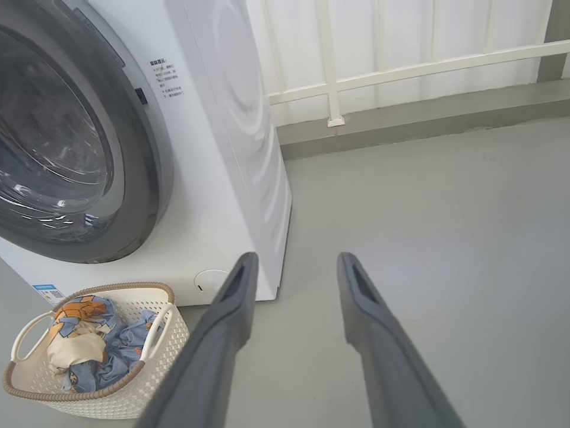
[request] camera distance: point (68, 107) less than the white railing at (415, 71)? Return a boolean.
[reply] true
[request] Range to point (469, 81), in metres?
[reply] ~1.121 m
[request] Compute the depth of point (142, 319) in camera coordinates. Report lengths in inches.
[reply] ~22.7 in
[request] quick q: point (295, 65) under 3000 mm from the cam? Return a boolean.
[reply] true
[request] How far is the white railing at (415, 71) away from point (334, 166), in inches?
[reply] ~17.8 in
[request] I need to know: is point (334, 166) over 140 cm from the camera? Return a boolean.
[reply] false
